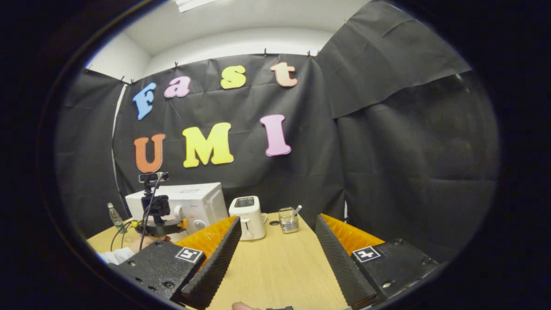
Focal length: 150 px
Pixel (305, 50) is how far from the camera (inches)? About 43.7 inches.
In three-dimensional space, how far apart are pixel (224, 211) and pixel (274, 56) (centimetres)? It comes to 139.1 centimetres.
